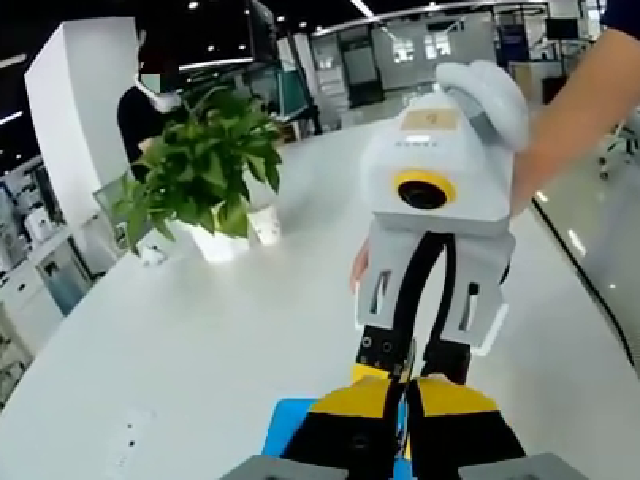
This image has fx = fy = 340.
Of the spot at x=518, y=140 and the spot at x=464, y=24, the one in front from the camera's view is the spot at x=518, y=140.
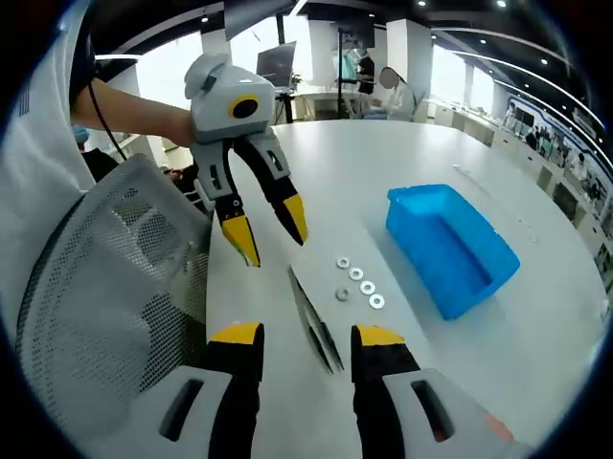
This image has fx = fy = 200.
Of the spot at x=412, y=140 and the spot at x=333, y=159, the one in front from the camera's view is the spot at x=333, y=159.
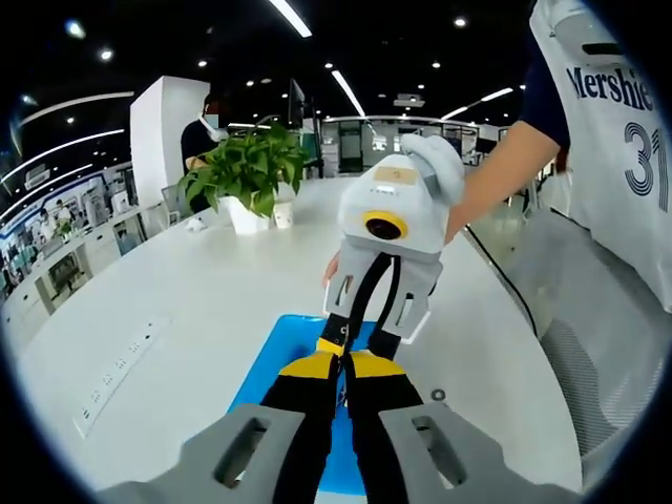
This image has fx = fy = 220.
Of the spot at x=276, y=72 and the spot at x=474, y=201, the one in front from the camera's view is the spot at x=474, y=201.
